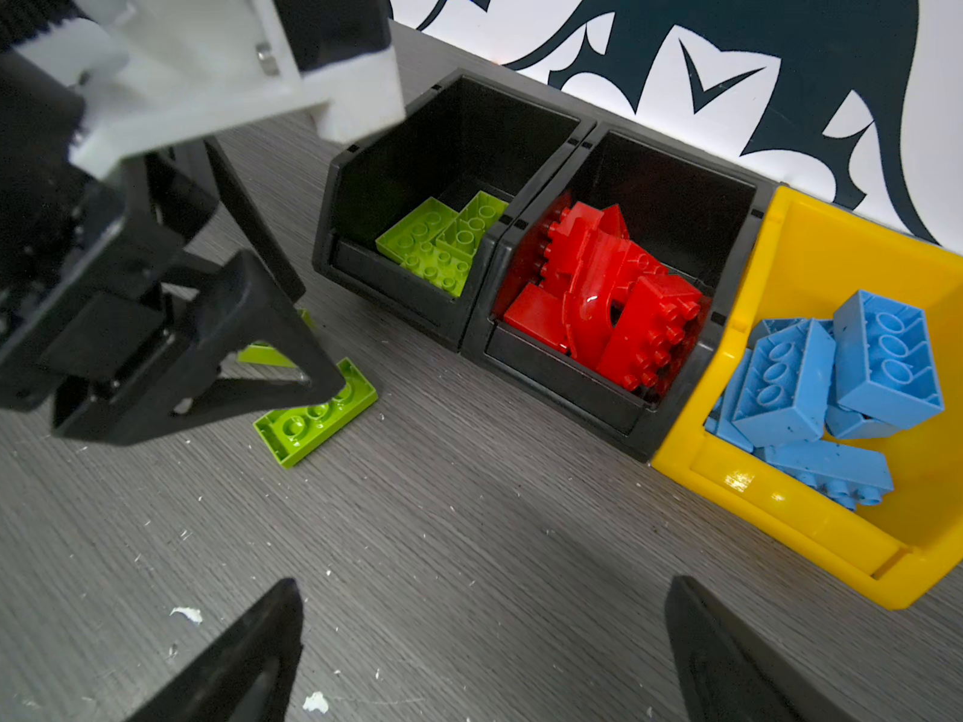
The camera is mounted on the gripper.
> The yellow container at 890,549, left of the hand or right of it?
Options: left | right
right
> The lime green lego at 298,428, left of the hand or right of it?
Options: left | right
left
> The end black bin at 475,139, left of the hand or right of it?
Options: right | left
left
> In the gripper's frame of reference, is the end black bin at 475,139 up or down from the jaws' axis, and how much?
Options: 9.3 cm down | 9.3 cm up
9.3 cm up
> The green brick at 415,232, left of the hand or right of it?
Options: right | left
left
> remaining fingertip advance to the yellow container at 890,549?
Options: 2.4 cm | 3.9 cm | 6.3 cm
6.3 cm
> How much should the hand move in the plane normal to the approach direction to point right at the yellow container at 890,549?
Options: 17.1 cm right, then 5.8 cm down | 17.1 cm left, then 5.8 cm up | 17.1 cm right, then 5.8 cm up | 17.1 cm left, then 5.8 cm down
17.1 cm right, then 5.8 cm down
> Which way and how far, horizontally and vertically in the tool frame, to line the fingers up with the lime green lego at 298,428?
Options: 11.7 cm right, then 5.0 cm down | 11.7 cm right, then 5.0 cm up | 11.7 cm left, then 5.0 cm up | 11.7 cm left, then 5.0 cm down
11.7 cm left, then 5.0 cm down
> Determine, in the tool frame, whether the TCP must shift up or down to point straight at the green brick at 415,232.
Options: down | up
up
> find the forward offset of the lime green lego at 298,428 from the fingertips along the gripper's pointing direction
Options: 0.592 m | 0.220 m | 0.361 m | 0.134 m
0.134 m
